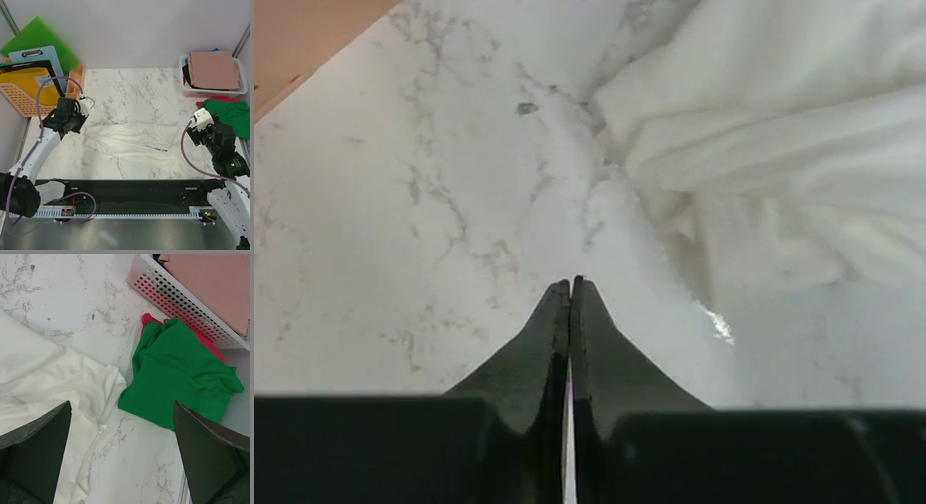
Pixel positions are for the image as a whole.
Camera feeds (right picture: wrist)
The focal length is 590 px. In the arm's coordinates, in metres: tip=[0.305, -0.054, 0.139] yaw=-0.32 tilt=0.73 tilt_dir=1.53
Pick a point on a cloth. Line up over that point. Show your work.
Cloth: at (866, 113)
Spot straight below the gripper: (640, 209)
Offset right in the image: about 0.090 m
Offset up in the image: about 0.044 m
Image right, in the arm's axes = (cos(yaw), sin(yaw)) = (cos(-0.32), sin(-0.32)) = (0.949, -0.315)
Image up, in the arm's axes = (-sin(yaw), cos(yaw)) = (0.315, 0.949)
Move = offset right * image right + offset up * image up = 0.090 * (0.949, -0.315) + 0.044 * (0.315, 0.949) = (0.099, 0.013) m
Goal = tip + move = (0.305, -0.054) + (0.099, 0.013) = (0.404, -0.041) m
Length of the move = sqrt(0.099^2 + 0.013^2) = 0.100 m
Lined up to begin with (within 0.02 m)? 0.100 >= 0.02, so no
